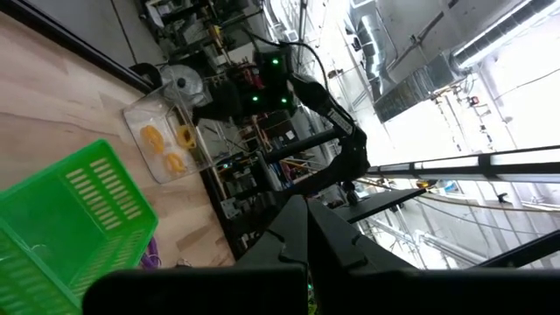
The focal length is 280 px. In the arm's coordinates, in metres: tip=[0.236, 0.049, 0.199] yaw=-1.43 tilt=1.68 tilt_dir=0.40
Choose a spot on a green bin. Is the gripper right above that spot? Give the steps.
Green bin: at (79, 219)
Spot straight below the gripper: left of the image
Error right in the image ≈ -0.039 m (measured parallel to the ground, though from here the point appears right of the landing spot)
Error up in the image ≈ 0.192 m
Image right, in the arm's axes = (cos(yaw), sin(yaw)) = (cos(-1.43), sin(-1.43)) = (0.140, -0.990)
Image up, in the arm's axes = (-sin(yaw), cos(yaw)) = (0.990, 0.140)
Move = error right · image right + error up · image up = -0.039 · (0.140, -0.990) + 0.192 · (0.990, 0.140) = (0.185, 0.065) m
New position = tip + move = (0.236, 0.049) + (0.185, 0.065) = (0.421, 0.114) m
Length of the move = √(0.185² + 0.065²) = 0.196 m
Lined up (within 0.02 m)? 0.196 ≥ 0.02, so no
